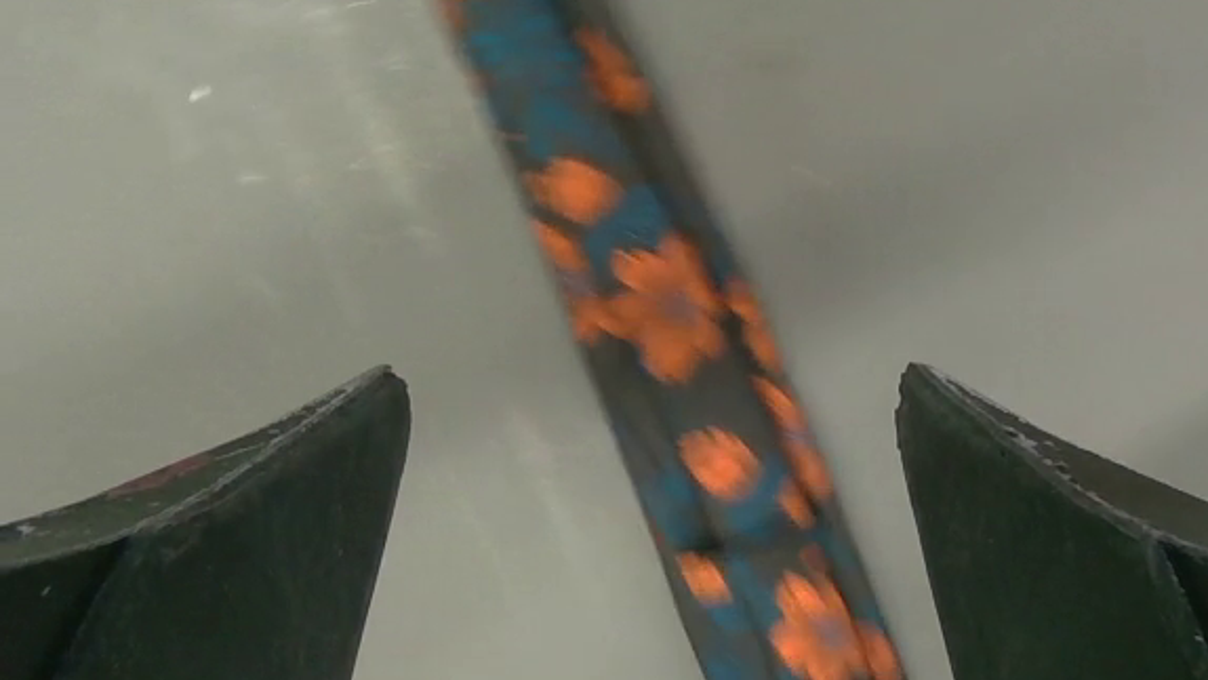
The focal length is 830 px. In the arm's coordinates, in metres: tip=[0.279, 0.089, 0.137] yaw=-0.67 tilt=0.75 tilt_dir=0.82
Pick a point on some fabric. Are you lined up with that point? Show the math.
Fabric: at (779, 609)
Going straight down, the gripper lands at: (630, 293)
Gap right in the image ≈ 0.053 m
Gap up in the image ≈ -0.110 m
Image right, in the arm's axes = (cos(yaw), sin(yaw)) = (cos(-0.67), sin(-0.67)) = (0.784, -0.621)
Image up, in the arm's axes = (-sin(yaw), cos(yaw)) = (0.621, 0.784)
Move = gap right * image right + gap up * image up = 0.053 * (0.784, -0.621) + (-0.110) * (0.621, 0.784) = (-0.027, -0.119) m
Goal = tip + move = (0.279, 0.089) + (-0.027, -0.119) = (0.252, -0.030) m
Distance to move = sqrt((-0.027)^2 + (-0.119)^2) = 0.122 m
Lined up (within 0.02 m)? 0.122 >= 0.02, so no
